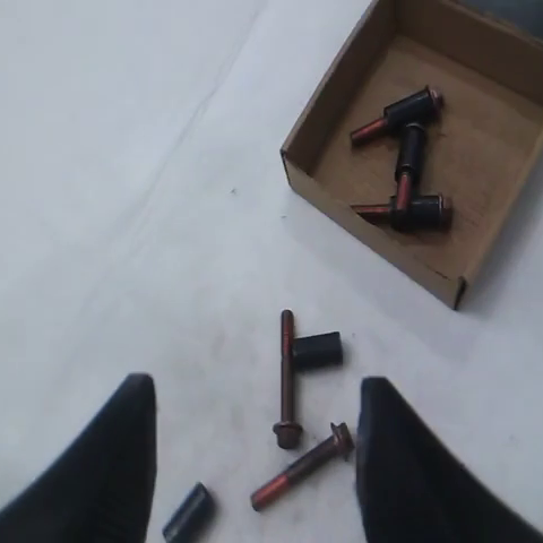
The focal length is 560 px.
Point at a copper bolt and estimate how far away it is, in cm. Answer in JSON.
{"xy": [341, 444], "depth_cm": 32.0}
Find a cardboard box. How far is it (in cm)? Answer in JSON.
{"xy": [506, 82], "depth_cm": 37.9}
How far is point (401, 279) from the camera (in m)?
0.35
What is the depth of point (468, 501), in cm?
8.2
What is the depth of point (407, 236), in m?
0.36
